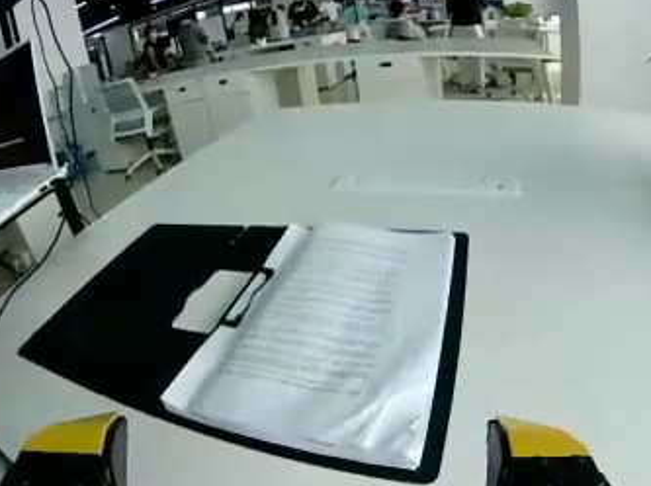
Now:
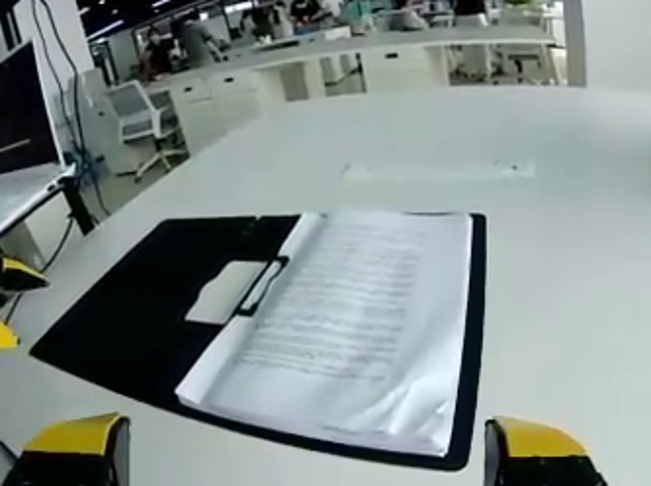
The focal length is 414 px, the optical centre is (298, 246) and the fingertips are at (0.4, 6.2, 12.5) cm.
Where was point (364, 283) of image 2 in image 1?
[346, 299]
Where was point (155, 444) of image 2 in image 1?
[144, 448]
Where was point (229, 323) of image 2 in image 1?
[214, 332]
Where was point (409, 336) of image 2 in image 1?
[387, 353]
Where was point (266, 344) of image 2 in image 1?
[249, 355]
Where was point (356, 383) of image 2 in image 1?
[335, 397]
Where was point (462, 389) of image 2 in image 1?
[435, 406]
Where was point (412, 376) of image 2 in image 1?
[388, 392]
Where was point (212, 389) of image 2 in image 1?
[196, 397]
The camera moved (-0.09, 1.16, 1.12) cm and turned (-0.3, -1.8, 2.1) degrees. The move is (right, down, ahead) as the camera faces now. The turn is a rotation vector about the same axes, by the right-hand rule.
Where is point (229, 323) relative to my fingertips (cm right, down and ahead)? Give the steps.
Same point in image 1: (214, 332)
Lens distortion: small
Corrected for the turn = (214, 332) rotated by (0.3, 1.8, -2.1) degrees = (231, 332)
Disparity in y = 332 - 323 = 9 px, too small to triangulate
Depth by eye ≈ 38.1 cm
Right of the camera ≈ -6.5 cm
Down from the camera ≈ 7.2 cm
Offset = (right, down, depth) - fingertips = (-6.5, 7.2, 38.1) - (0.4, 6.2, 12.5) = (-6.9, 1.0, 25.6) cm
Between the fingers? no
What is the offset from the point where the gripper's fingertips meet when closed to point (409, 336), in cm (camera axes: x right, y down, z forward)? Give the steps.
Same point in image 1: (387, 353)
Lens distortion: small
Corrected for the turn = (387, 353) rotated by (0.3, 1.8, -2.1) degrees = (404, 348)
Disparity in y = 348 - 336 = 12 px
Pixels from centre = 348 - 246 = 102 px
Depth = (focal length × move down - pixels from centre × move ahead) / disparity = (414 × 1.16 - 102 × 1.12) / 12 = (480.24 - 114.24) / 12 = 366 / 12 = 30.5 cm
Right of the camera ≈ 8.6 cm
Down from the camera ≈ 6.9 cm
Offset = (right, down, depth) - fingertips = (8.6, 6.9, 30.5) - (0.4, 6.2, 12.5) = (8.2, 0.7, 18.0) cm
Between the fingers? no
